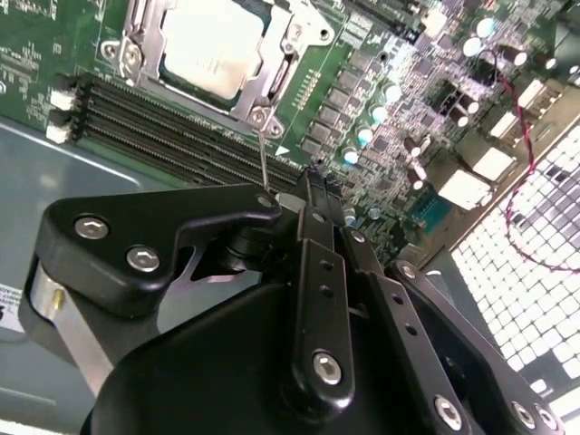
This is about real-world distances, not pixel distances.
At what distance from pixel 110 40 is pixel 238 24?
6.8cm

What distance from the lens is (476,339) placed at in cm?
9.6

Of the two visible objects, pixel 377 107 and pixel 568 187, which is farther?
pixel 377 107

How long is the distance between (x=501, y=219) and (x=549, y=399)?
0.277ft

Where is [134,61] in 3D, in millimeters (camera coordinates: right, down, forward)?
(-78, -78, 180)

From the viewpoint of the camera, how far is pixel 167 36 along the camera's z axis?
0.564 ft

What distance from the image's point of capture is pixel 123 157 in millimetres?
215

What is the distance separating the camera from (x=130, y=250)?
2.81 inches

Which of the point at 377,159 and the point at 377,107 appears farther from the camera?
the point at 377,159

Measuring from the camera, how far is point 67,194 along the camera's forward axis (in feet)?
0.609

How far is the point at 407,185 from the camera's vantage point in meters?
0.223

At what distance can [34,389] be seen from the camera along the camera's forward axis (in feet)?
0.846

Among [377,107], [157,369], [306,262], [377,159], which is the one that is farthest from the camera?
[377,159]

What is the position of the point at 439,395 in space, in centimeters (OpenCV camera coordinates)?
(2.8, 3.4, 6.7)

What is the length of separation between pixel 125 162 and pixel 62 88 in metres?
0.053

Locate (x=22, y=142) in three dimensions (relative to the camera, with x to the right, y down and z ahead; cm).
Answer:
(-14.9, -4.1, 19.8)

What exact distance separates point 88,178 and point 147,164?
33 millimetres

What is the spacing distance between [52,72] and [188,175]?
88 mm

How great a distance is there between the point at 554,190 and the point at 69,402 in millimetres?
332

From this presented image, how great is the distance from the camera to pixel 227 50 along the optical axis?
0.174 metres

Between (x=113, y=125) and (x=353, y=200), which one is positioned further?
(x=353, y=200)

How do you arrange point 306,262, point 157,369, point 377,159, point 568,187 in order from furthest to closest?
point 377,159 → point 568,187 → point 306,262 → point 157,369

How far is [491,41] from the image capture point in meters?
0.176
